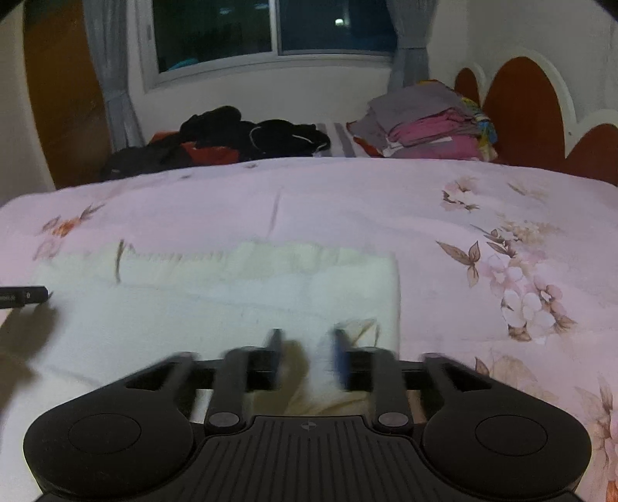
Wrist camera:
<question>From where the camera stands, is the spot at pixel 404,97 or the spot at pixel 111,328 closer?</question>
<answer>spot at pixel 111,328</answer>
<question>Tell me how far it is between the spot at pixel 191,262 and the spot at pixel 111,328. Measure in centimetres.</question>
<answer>9.8</answer>
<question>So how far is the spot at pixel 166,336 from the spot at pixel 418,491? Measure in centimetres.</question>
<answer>19.9</answer>
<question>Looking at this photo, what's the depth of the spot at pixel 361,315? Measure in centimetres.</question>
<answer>20.1</answer>
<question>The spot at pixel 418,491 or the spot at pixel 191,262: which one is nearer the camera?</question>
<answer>spot at pixel 418,491</answer>
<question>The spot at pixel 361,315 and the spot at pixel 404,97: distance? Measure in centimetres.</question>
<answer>148.8</answer>
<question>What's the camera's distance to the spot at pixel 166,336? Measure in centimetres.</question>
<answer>19.1</answer>
